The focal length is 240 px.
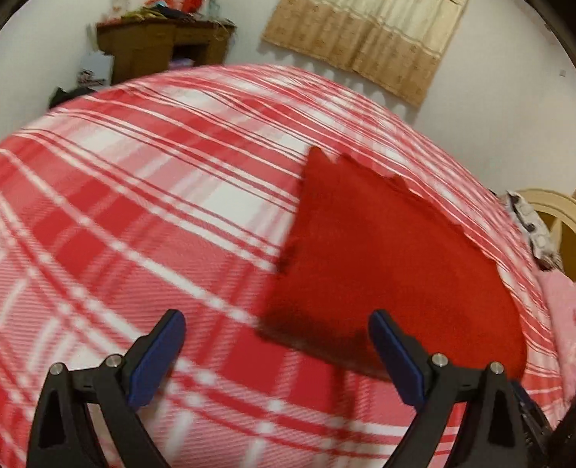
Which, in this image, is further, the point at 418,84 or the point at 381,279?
the point at 418,84

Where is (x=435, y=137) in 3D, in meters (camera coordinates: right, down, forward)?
(1.368, -0.906, 1.711)

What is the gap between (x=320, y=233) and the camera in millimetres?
161

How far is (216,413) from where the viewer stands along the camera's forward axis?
82 millimetres

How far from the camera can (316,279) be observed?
137 millimetres

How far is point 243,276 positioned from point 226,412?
81 millimetres

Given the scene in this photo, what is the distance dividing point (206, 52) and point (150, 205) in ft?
6.89

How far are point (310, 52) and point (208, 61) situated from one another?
2.894 ft

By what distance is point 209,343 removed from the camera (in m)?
0.10

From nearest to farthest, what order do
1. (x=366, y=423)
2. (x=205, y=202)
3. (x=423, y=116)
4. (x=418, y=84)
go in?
(x=366, y=423), (x=205, y=202), (x=418, y=84), (x=423, y=116)

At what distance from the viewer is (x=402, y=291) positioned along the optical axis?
15.2 cm

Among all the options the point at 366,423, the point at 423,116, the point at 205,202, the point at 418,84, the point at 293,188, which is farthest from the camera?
the point at 423,116

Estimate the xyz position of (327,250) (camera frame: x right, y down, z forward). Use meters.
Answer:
(0.026, 0.011, 0.152)

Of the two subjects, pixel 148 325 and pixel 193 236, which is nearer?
pixel 148 325

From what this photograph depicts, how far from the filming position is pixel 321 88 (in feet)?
2.35

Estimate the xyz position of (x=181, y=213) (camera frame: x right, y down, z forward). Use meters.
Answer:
(-0.075, -0.016, 0.153)

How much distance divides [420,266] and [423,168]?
15.95 inches

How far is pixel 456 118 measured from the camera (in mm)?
1510

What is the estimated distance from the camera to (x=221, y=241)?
0.15 meters

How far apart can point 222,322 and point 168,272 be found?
0.140 ft

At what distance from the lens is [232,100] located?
319 millimetres

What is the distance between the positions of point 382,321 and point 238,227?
0.11 m
